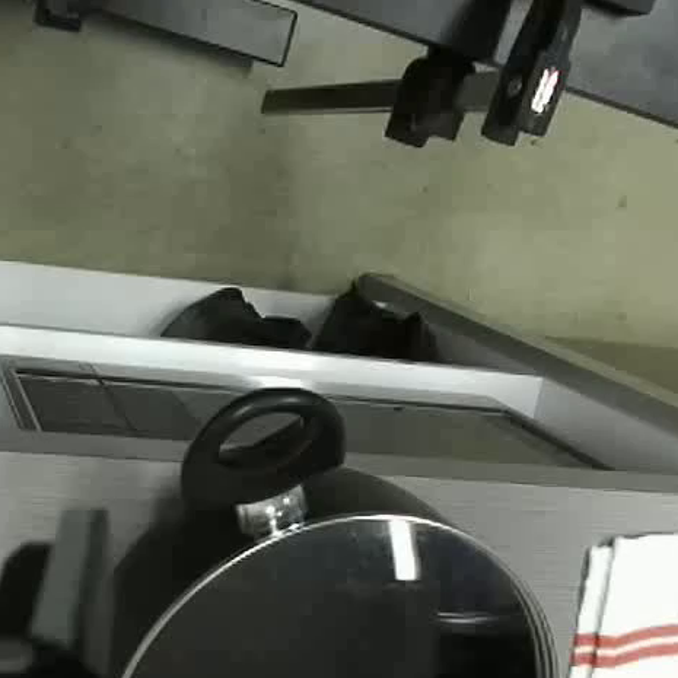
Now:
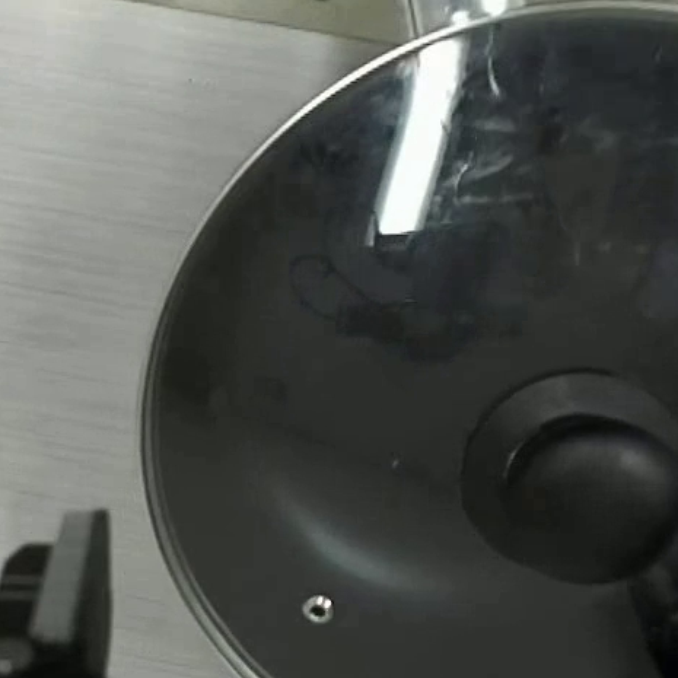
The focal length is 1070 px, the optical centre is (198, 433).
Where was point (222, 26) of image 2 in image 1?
[90, 461]
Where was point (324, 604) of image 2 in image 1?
out of view
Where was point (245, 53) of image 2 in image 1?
[107, 476]
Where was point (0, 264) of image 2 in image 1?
out of view
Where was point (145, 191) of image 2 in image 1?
hidden
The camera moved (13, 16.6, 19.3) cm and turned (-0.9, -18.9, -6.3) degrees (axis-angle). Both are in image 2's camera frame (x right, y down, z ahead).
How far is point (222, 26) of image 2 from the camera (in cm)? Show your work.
Same point in image 1: (90, 461)
Lens distortion: small
Without the rotation = (90, 461) rotated by (0.9, 18.9, 6.3) degrees = (445, 452)
Parallax in y = 452 − 26 = 426 px
Pixels from centre = 452 − 433 = 19 px
Depth = (focal length × move down − pixels from centre × move ahead) ÷ parallax = (1070 × 16.6 − 19 × 19.3) ÷ 426 = (17762 − 366.7) ÷ 426 = 17395.3 ÷ 426 = 40.8 cm
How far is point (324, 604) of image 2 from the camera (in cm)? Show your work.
Same point in image 1: out of view, so can't triangulate
Depth ≈ 35.8 cm
